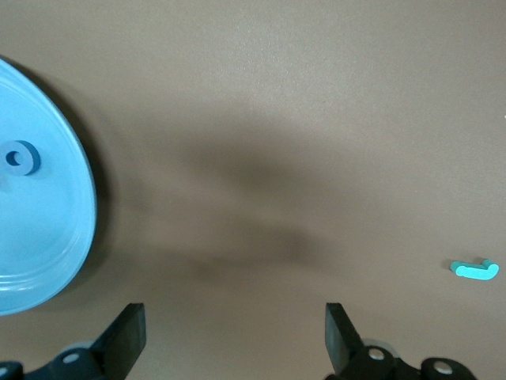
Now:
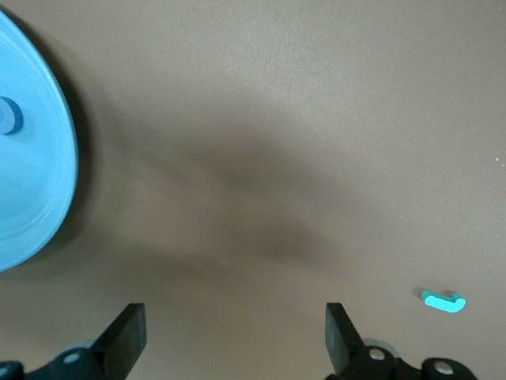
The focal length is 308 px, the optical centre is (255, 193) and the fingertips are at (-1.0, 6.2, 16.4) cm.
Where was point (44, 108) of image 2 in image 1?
[57, 144]
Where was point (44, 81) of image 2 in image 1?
[54, 120]
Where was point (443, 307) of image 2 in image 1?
[476, 275]
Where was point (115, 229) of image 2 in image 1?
[139, 247]
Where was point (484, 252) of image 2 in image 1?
out of view
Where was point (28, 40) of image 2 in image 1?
[34, 85]
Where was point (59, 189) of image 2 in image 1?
[82, 218]
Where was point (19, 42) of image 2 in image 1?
[26, 88]
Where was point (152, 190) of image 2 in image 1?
[168, 205]
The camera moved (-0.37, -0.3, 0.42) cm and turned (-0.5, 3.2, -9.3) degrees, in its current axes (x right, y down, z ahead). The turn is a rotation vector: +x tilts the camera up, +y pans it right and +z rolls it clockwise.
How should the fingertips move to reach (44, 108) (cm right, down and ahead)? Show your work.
Match in image 1: (57, 144)
Lens distortion: small
Without the rotation = (57, 144) rotated by (0.5, -3.2, 9.3) degrees = (43, 105)
Parallax in y = 105 - 108 = -3 px, too small to triangulate
Estimated depth ≈ 19.7 cm
Right of the camera ≈ -13.7 cm
Down from the camera ≈ -5.5 cm
Offset = (right, down, depth) - fingertips = (-13.7, -5.5, 19.7) - (-1.0, 6.2, 16.4) = (-12.7, -11.7, 3.3) cm
Between the fingers? no
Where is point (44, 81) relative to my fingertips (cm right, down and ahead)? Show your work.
Match in image 1: (54, 120)
Lens distortion: small
Without the rotation = (54, 120) rotated by (0.5, -3.2, 9.3) degrees = (44, 80)
Parallax in y = 80 - 81 = -1 px, too small to triangulate
Estimated depth ≈ 19.1 cm
Right of the camera ≈ -13.3 cm
Down from the camera ≈ -7.0 cm
Offset = (right, down, depth) - fingertips = (-13.3, -7.0, 19.1) - (-1.0, 6.2, 16.4) = (-12.3, -13.2, 2.7) cm
Between the fingers? no
